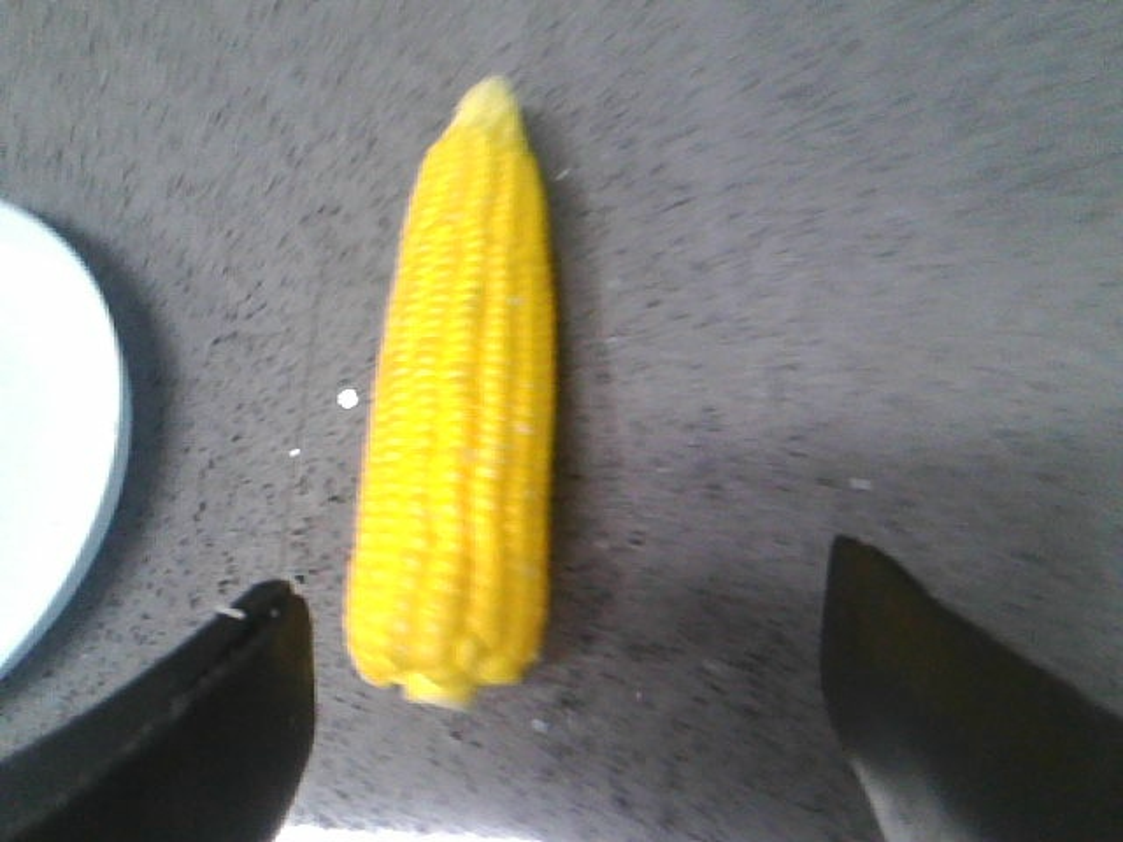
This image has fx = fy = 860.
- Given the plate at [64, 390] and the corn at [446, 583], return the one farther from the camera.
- the plate
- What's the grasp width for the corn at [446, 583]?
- roughly 4.6 cm
